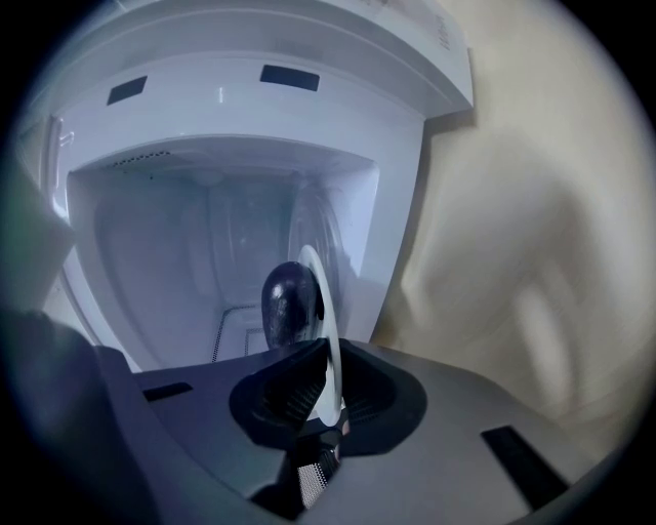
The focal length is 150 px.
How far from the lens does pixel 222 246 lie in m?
0.28

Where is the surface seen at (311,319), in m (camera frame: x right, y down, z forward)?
(-0.015, 0.042, 0.113)

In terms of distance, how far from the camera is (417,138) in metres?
0.07

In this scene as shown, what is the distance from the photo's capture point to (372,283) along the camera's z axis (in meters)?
0.11

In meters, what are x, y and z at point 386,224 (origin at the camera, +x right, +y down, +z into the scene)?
(0.035, -0.024, 0.090)

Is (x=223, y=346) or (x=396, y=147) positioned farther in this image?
(x=223, y=346)

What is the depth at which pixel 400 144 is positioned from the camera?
7.0 cm

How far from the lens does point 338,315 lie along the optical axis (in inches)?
5.12

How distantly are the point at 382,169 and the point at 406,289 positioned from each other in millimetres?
92

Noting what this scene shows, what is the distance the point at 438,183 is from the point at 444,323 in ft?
0.32

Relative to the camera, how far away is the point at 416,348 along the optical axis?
0.11 metres

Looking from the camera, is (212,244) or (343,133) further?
(212,244)

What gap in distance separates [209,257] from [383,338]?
331 millimetres

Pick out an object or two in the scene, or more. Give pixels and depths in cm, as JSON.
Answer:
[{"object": "white plate", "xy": [333, 354], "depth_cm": 9.4}]

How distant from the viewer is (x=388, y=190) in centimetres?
8.1

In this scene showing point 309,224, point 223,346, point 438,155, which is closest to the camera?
point 438,155

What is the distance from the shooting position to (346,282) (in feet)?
0.38

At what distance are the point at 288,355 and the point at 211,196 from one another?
308 millimetres
